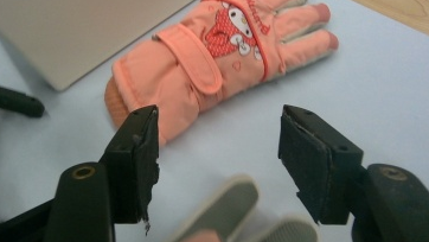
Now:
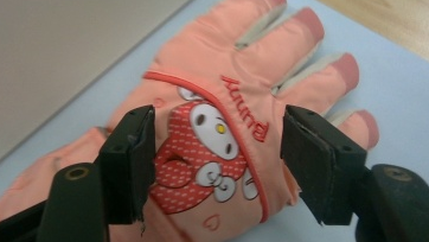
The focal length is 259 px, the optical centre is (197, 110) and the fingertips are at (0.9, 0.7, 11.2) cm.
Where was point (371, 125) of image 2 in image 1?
[333, 38]
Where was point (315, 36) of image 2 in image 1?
out of view
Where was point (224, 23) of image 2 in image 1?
out of view
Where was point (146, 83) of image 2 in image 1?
[203, 2]
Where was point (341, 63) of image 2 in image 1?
[318, 5]
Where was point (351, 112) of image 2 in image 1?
[320, 30]
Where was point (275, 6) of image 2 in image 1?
out of view
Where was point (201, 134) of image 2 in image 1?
[233, 21]
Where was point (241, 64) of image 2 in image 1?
out of view
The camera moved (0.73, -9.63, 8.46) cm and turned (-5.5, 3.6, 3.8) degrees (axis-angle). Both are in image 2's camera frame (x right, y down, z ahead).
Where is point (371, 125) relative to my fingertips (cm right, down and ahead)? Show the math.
In image 1: (333, 38)
Lens distortion: small
Corrected for the turn = (333, 38) rotated by (5.5, -3.6, -3.8) degrees = (311, 5)
Parallax in y = 5 − 125 = -120 px
Pixels from centre = 5 − 110 = -105 px
Depth = (focal length × move down − pixels from centre × move ahead) / parallax = (259 × (-9.63) − (-105) × 8.46) / (-120) = (-2494.17 − (-888.3)) / (-120) = -1605.87 / (-120) = 13.4 cm
Right of the camera = (x − centre x) × depth / focal length = (371 − 197) × 13.4 / 259 = 9.0 cm
Down from the camera = (y − centre y) × depth / focal length = (125 − 110) × 13.4 / 259 = 0.8 cm
From the fingertips = (right, down, depth) − fingertips = (9.0, 0.8, 13.4) − (0.9, 0.7, 11.2) = (8.1, 0.1, 2.2) cm
Between the fingers? no
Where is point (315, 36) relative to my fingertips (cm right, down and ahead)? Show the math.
In image 1: out of view, so can't triangulate
Depth ≈ 14.4 cm
Right of the camera = (x − centre x) × depth / focal length = (315 − 197) × 14.4 / 259 = 6.6 cm
Down from the camera = (y − centre y) × depth / focal length = (36 − 110) × 14.4 / 259 = -4.1 cm
From the fingertips = (right, down, depth) − fingertips = (6.6, -4.1, 14.4) − (0.9, 0.7, 11.2) = (5.7, -4.8, 3.2) cm
Between the fingers? no
